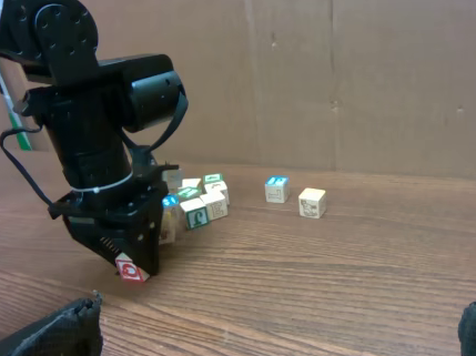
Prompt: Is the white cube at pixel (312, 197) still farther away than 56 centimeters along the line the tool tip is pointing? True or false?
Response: False

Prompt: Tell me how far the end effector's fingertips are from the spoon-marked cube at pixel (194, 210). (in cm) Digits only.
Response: 42

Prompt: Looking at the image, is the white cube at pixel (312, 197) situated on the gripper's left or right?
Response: right

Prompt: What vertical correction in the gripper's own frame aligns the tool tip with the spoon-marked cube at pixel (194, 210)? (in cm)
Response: 16 down

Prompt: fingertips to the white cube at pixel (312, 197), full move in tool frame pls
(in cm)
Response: 3 right, 15 down and 37 forward

